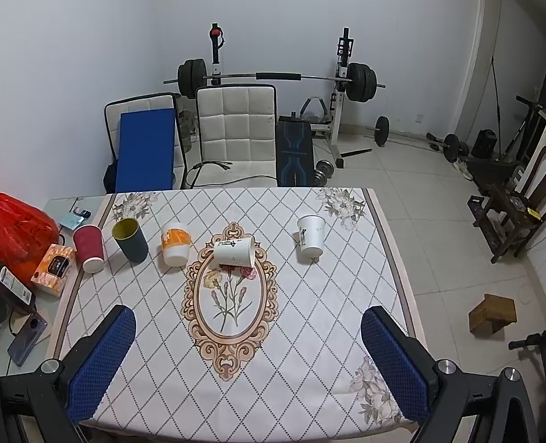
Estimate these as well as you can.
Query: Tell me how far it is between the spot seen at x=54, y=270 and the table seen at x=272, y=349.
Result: 59.7 centimetres
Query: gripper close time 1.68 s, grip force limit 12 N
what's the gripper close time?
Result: 1.68 s
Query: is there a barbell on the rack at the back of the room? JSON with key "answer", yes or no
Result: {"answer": "yes"}
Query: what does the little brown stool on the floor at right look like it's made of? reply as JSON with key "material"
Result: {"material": "wood"}
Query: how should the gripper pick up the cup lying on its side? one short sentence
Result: Grip it lightly across its sides so it doesn't get crushed or roll away.
